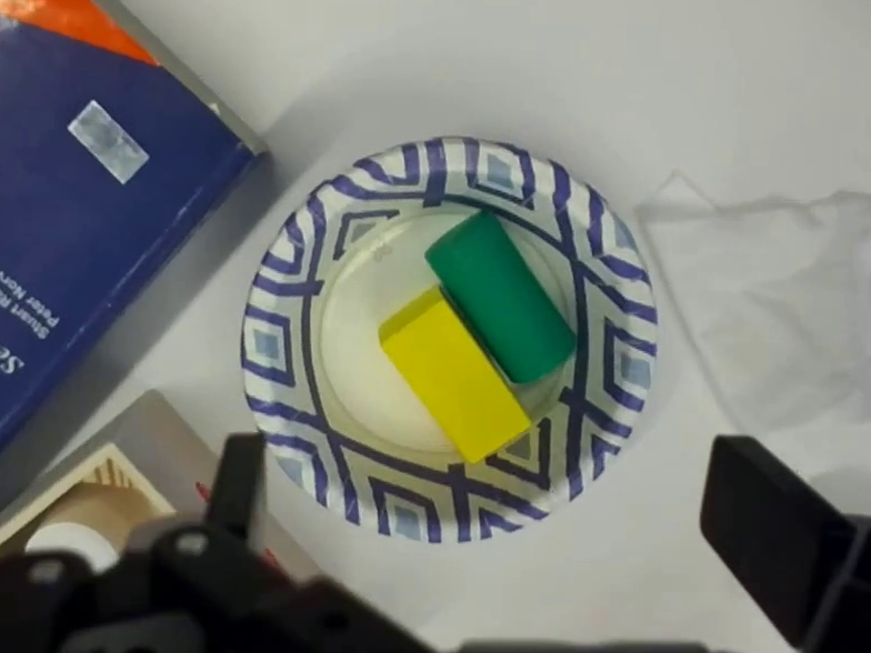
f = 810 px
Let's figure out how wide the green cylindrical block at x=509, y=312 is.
0.030 m
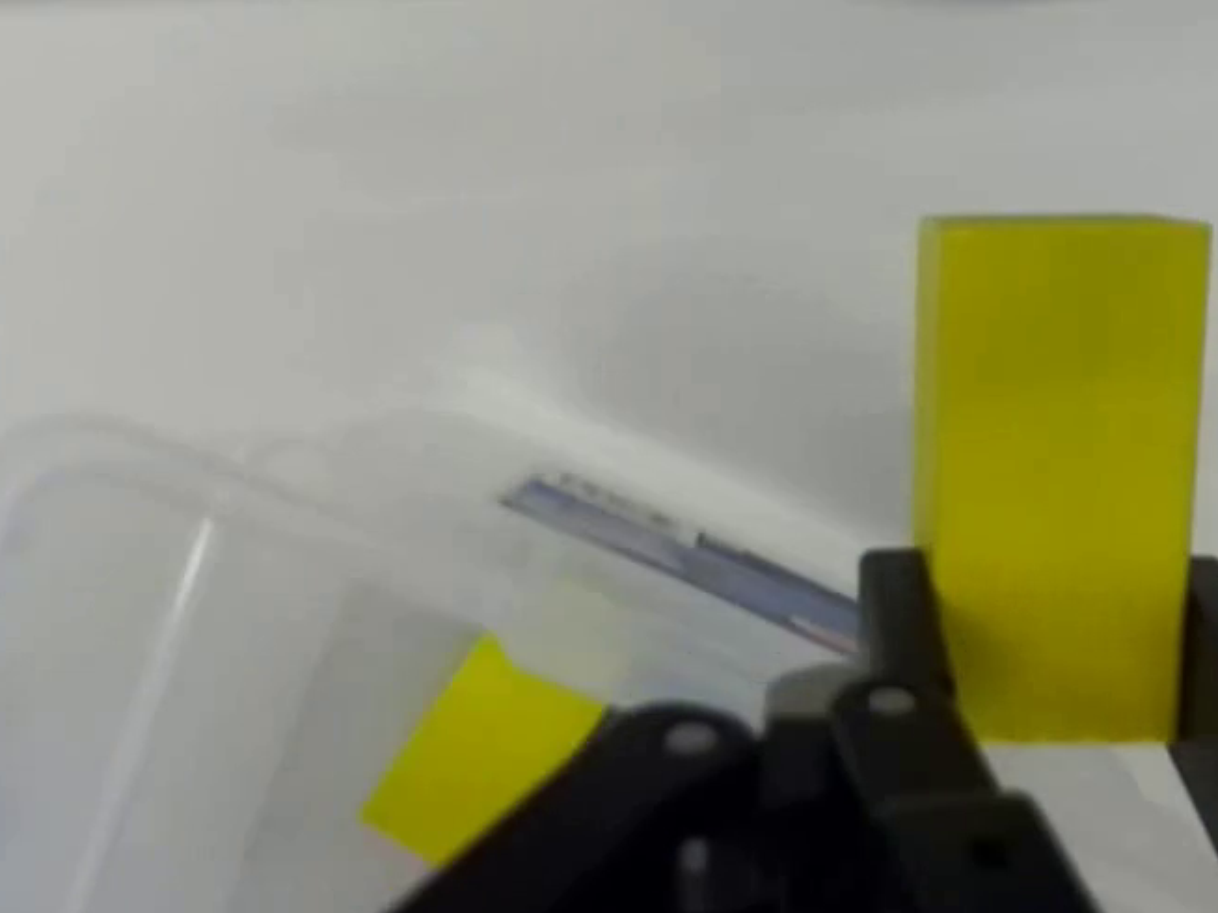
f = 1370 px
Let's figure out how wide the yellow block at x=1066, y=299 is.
0.030 m
